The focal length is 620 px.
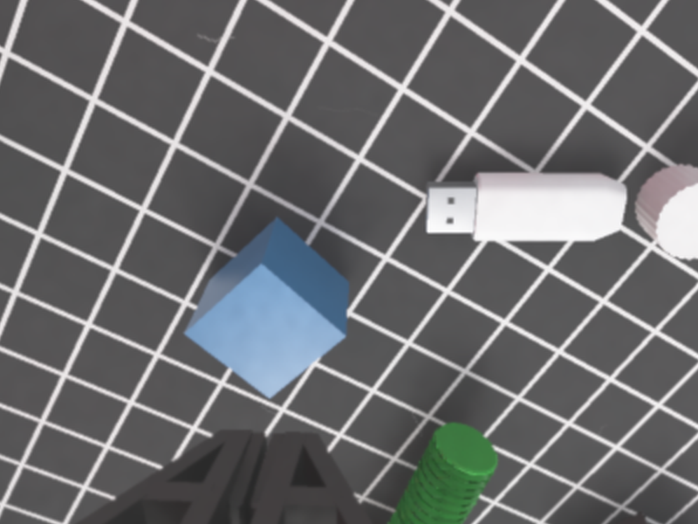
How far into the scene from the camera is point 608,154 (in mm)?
151

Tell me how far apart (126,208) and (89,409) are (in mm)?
67

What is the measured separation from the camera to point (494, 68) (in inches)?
5.62

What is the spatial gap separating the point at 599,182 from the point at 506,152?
0.023 metres

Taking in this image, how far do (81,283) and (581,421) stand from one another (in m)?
0.151

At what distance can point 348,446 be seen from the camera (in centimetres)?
19.6

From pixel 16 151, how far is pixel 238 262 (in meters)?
0.058

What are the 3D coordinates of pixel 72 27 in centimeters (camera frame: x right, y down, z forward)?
(-6.0, -5.1, 14.3)

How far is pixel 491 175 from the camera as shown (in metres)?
0.149

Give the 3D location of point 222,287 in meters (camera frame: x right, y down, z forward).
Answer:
(-0.030, 0.006, 0.151)

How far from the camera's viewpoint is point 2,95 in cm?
15.0

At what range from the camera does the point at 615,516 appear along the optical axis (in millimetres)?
207

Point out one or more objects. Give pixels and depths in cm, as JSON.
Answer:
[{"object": "USB stick", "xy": [527, 206], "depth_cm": 14.9}, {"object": "block", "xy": [271, 310], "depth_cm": 14.3}, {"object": "bolt", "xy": [438, 498], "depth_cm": 17.2}, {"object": "cap", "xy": [686, 212], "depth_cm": 14.3}]

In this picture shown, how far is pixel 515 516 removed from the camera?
20.8 centimetres

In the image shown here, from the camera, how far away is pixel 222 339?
147 millimetres
